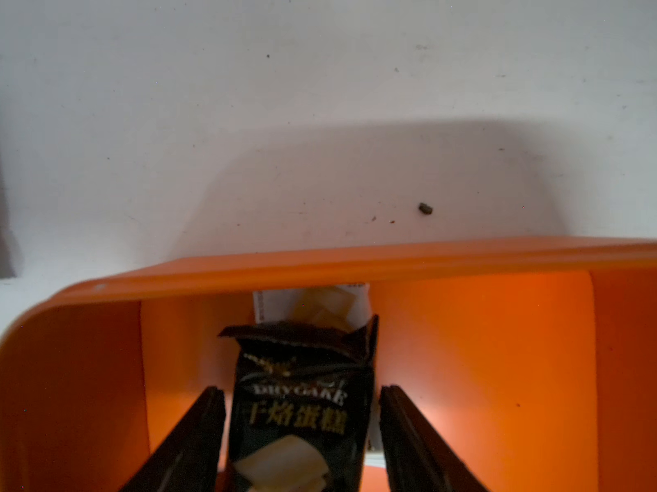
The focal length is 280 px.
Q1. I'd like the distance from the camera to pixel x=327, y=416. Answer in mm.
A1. About 82 mm from the camera.

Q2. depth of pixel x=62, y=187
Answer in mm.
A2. Roughly 105 mm.

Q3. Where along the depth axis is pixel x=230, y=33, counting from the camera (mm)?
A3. I'd say 107 mm.

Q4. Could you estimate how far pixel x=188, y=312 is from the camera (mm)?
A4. Roughly 110 mm.

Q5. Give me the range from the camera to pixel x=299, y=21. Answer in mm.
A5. Roughly 108 mm from the viewpoint.

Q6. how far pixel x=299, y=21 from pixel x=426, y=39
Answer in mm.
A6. Best guess: 51 mm.

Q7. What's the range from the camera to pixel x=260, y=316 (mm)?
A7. Somewhere near 99 mm.

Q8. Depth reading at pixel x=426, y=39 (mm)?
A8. I'd estimate 111 mm.

